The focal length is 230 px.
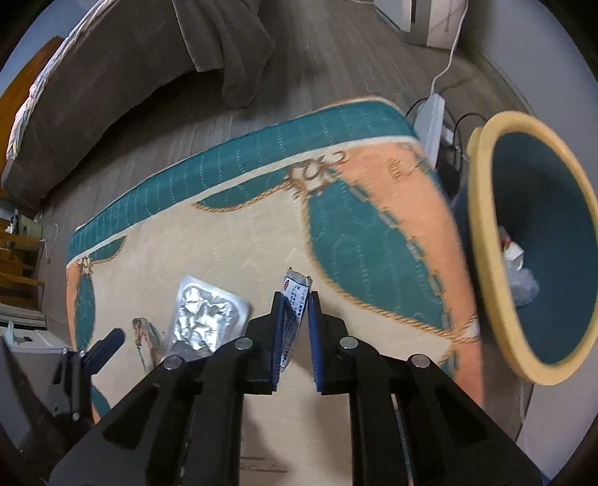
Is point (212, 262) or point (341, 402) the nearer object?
point (341, 402)

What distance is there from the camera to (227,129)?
1.731ft

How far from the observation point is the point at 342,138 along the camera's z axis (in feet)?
0.561

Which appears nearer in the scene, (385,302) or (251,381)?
(251,381)

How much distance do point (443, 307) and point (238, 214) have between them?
17.1 cm

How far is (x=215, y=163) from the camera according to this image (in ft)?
0.624

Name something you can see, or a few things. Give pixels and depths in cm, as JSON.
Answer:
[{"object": "small foil sachet", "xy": [296, 295], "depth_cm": 12.5}, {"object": "wood floor", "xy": [336, 67], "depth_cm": 51.4}]

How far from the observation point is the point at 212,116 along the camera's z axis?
1.825 feet

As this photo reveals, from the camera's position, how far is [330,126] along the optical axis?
17.5 cm

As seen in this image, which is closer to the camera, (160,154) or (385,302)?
(385,302)

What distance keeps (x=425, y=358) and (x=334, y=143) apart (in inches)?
6.40

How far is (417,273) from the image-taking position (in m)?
0.140

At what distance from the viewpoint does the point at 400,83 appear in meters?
0.460

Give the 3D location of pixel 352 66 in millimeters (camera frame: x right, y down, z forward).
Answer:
(164, -520, 505)

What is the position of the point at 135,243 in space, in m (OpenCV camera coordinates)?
(-0.175, -0.002, 0.207)

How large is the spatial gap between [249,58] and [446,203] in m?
0.621

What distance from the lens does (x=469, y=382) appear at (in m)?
0.111

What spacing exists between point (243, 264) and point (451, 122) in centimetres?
57.1
